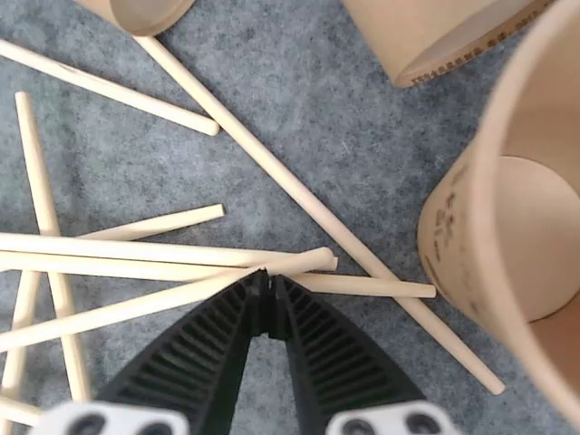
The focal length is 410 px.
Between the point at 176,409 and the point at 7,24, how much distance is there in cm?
16.9

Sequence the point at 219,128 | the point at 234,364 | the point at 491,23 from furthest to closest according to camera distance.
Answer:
the point at 219,128
the point at 491,23
the point at 234,364

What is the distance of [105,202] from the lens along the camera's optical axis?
14.9 centimetres

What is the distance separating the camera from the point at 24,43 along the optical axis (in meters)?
0.160

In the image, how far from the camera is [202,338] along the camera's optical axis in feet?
0.317

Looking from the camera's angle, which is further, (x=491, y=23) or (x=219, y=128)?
(x=219, y=128)

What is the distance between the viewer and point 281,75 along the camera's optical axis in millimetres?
147

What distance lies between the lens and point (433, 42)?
9.8 centimetres

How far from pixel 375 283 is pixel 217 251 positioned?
0.168 ft

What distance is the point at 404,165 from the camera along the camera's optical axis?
13.9cm

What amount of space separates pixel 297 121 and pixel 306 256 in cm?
4.9

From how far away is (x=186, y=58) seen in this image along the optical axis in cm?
15.2

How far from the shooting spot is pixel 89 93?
0.154 metres

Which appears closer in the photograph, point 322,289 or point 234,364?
point 234,364

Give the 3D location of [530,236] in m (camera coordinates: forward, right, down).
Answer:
(0.132, 0.075, 0.006)

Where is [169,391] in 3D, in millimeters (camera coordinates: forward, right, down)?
(82, -26, 35)

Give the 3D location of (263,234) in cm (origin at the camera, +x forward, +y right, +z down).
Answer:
(14.2, -1.2, 0.6)

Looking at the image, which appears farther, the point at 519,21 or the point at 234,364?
the point at 519,21

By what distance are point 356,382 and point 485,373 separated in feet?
0.200

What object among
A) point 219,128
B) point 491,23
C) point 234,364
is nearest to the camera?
point 234,364

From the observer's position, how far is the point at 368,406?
7.9 cm

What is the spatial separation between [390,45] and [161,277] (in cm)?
9.6
